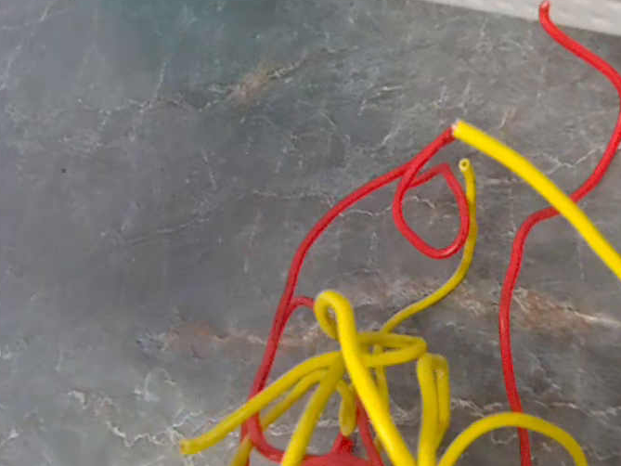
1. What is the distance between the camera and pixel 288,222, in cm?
24.3 cm.
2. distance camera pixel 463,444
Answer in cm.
16.2 cm.
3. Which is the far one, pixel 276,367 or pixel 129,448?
Pixel 129,448.
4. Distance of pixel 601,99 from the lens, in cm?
17.6 cm.
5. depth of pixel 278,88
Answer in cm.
27.2 cm.
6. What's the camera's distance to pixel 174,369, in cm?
25.6 cm.
